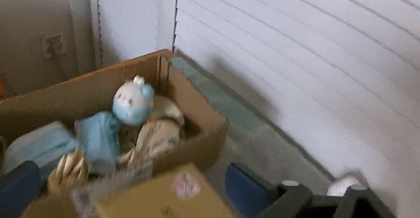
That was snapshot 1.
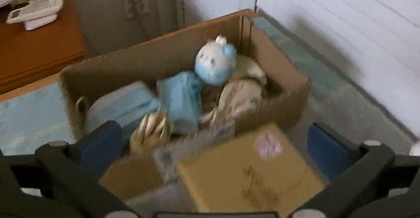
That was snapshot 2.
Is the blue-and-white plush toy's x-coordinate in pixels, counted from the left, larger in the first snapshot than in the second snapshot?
No
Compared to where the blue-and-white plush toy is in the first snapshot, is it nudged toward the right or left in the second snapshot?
Right
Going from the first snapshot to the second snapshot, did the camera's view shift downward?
Yes
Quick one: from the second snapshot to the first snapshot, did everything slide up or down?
Down
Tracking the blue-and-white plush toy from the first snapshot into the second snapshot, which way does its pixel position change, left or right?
Right
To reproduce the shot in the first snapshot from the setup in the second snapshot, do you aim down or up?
Up
